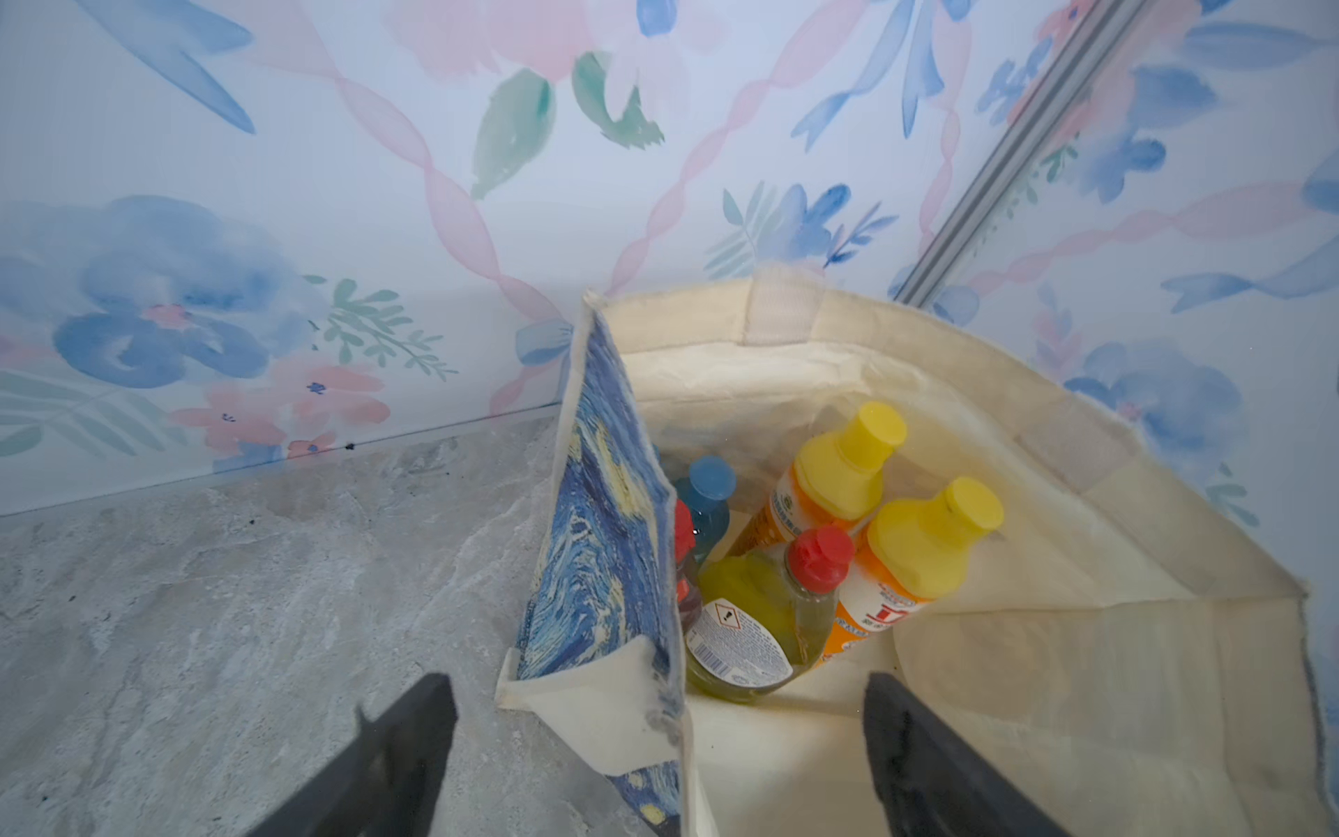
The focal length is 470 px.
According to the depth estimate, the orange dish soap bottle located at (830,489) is 27 centimeters from the camera.
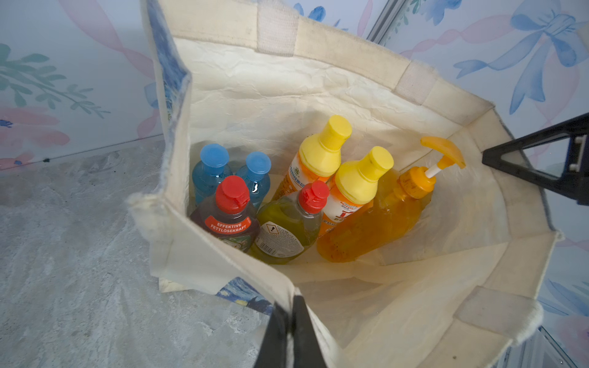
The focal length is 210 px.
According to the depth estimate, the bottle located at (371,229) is 29 centimeters from the camera.
